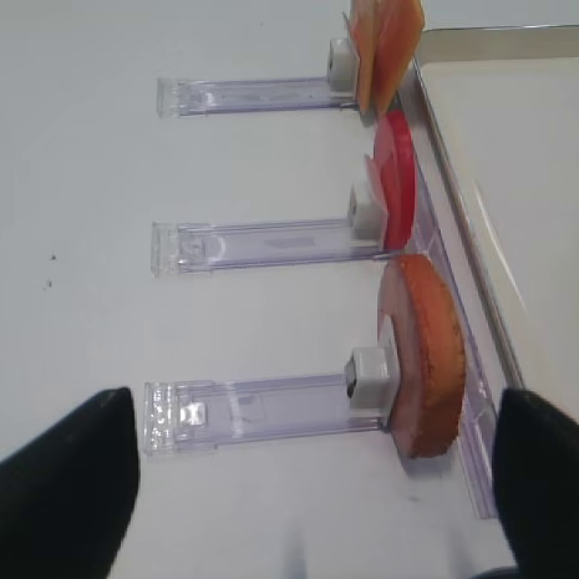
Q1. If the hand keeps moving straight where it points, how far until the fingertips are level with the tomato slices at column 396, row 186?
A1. 234 mm.

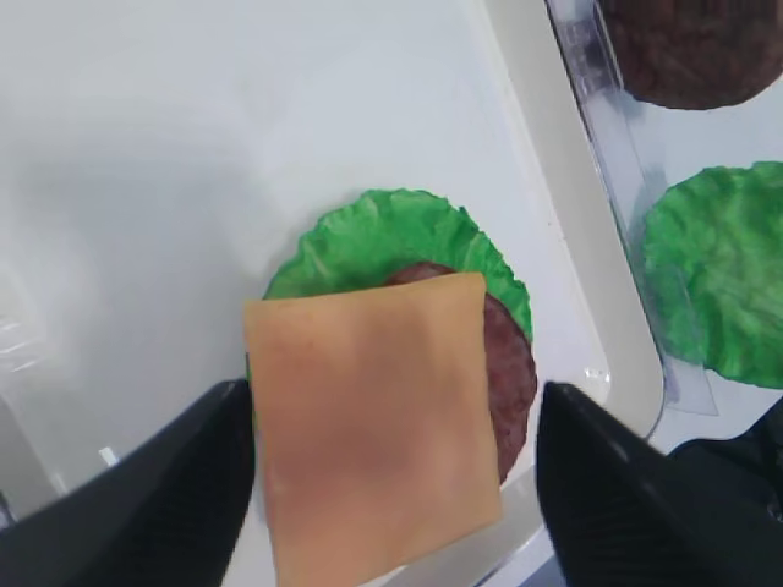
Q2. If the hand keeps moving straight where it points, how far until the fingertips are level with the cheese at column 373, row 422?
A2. 35 mm.

